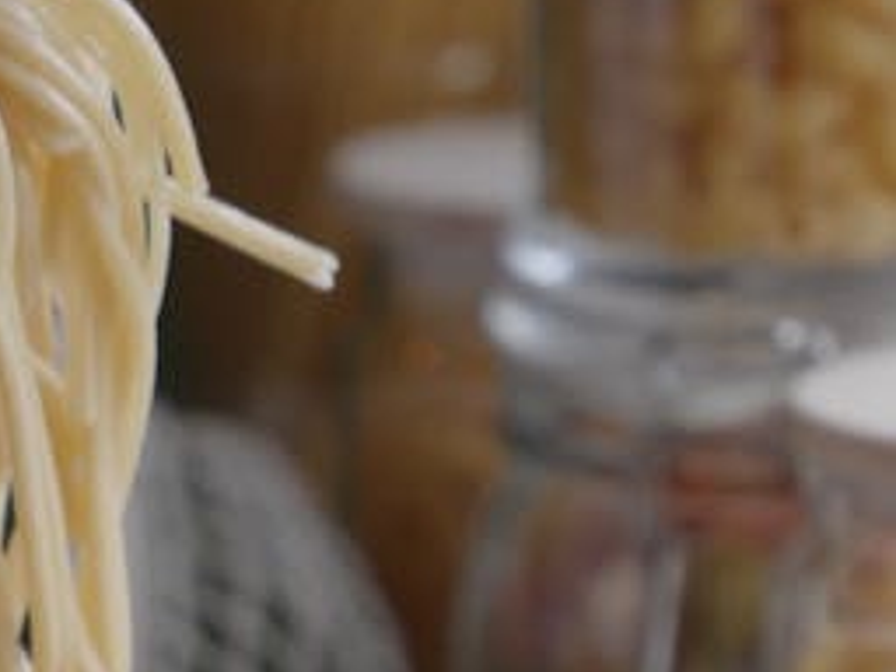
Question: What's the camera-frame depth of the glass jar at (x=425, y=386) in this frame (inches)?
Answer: Looks like 62.6 in.

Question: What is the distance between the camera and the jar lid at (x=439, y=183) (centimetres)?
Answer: It's about 154.2 cm away.

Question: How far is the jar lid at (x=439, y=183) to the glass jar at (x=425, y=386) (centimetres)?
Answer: Roughly 6.2 cm.

